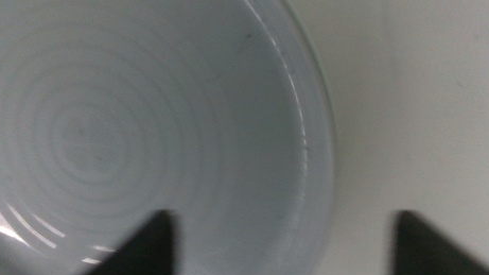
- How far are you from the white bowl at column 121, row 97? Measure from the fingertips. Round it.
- ~0.09 m.
